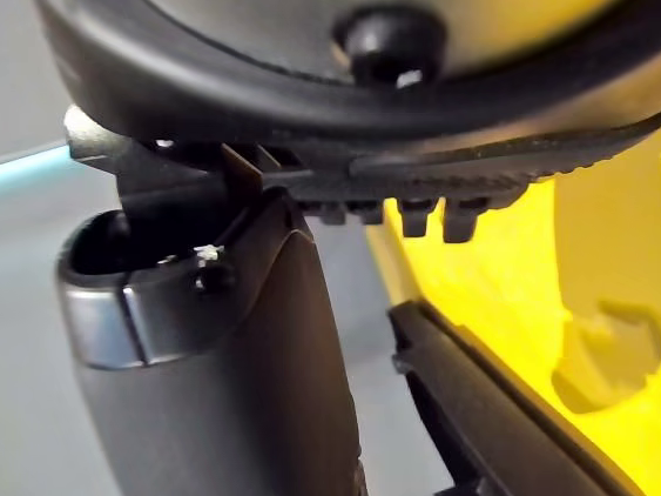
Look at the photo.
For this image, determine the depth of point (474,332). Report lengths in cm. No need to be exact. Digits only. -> 16
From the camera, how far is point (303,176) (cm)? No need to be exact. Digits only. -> 8
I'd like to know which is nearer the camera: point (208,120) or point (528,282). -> point (208,120)
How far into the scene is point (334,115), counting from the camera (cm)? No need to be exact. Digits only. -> 5
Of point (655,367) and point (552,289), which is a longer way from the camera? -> point (552,289)
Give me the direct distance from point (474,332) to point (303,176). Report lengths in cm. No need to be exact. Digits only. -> 13
